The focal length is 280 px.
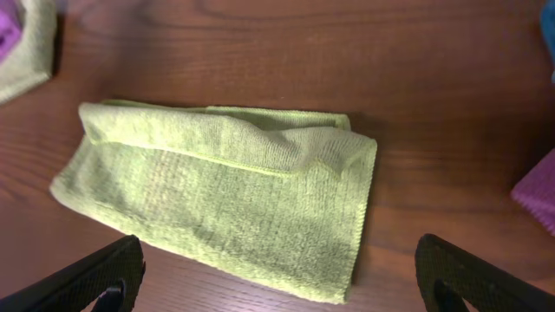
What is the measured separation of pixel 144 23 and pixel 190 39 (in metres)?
0.079

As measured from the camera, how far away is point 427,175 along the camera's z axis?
18.9 cm

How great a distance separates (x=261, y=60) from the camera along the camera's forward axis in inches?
10.21

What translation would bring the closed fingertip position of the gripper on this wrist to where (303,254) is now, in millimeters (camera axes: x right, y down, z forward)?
(21, 35, 103)

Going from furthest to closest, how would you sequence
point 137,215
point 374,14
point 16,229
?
point 16,229 → point 137,215 → point 374,14

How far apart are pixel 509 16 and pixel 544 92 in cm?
6.0

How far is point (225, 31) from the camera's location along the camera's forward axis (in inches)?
11.11

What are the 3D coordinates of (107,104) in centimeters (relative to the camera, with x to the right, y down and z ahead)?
(-19.2, -5.8, 31.9)

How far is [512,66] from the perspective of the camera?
0.611 ft

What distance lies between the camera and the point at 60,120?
0.345 meters

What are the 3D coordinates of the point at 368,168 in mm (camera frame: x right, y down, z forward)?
(66, 10, 198)

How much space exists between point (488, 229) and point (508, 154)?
1.93 inches

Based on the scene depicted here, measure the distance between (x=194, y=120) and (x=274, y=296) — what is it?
0.158m

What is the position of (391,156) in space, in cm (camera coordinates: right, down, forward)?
(8.3, 0.1, 20.0)

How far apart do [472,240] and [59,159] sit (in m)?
0.410

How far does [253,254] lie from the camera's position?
0.207 meters

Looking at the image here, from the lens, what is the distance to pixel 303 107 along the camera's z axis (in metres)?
0.233

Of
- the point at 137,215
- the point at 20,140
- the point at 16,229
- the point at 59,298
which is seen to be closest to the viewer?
the point at 59,298

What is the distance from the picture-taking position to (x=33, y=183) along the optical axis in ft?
1.102

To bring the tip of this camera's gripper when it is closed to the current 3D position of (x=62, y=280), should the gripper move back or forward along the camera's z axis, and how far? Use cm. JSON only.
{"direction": "back", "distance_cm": 3.1}

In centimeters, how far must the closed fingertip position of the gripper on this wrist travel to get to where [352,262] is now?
11.2

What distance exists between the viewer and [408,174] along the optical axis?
0.194 metres

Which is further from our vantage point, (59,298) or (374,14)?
(374,14)

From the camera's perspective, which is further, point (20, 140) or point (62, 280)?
point (20, 140)

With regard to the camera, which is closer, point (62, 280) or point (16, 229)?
point (62, 280)

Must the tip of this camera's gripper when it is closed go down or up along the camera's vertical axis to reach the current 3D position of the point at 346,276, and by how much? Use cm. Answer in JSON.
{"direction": "down", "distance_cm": 4.5}
